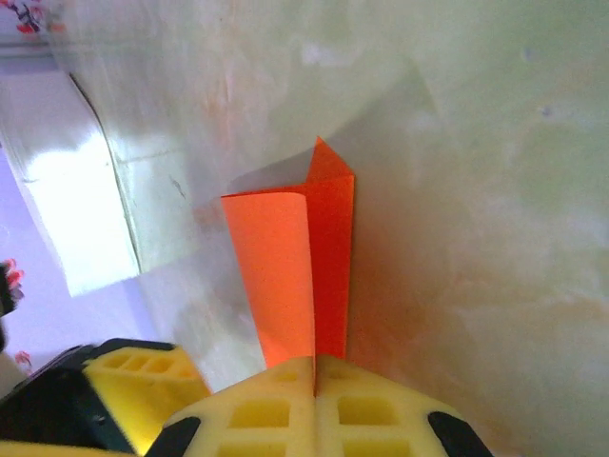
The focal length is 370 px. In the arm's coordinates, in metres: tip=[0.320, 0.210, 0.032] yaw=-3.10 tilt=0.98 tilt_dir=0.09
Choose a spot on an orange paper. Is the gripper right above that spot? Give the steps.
Orange paper: at (290, 232)
Where the gripper would land: (374, 339)
Error right in the image ≈ -0.030 m
Error up in the image ≈ 0.023 m
Image right, in the arm's axes = (cos(yaw), sin(yaw)) = (cos(-3.10), sin(-3.10)) = (-0.999, -0.042)
Image up, in the arm's axes = (-sin(yaw), cos(yaw)) = (0.042, -0.999)
Move = error right × image right + error up × image up = -0.030 × (-0.999, -0.042) + 0.023 × (0.042, -0.999) = (0.031, -0.022) m
Target = tip + move = (0.320, 0.210) + (0.031, -0.022) = (0.351, 0.188) m
Distance to move = √(0.031² + (-0.022)²) = 0.038 m
Lined up (within 0.02 m)? 0.038 ≥ 0.02, so no
